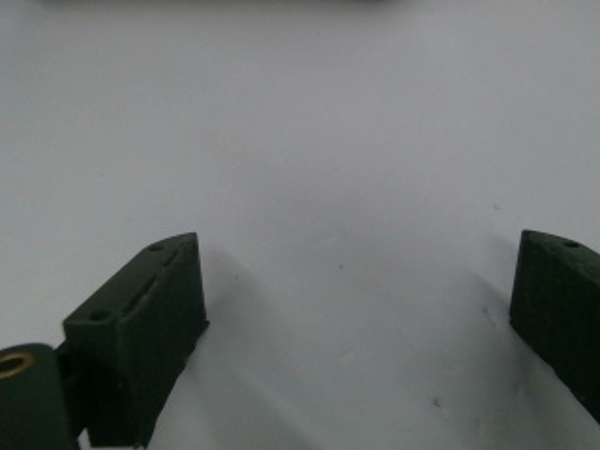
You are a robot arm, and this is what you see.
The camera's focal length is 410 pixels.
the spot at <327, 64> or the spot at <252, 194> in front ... The spot at <252, 194>
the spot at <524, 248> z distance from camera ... 8 cm
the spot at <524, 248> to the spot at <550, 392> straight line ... 3 cm
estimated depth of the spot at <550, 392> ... 8 cm
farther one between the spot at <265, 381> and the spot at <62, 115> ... The spot at <62, 115>
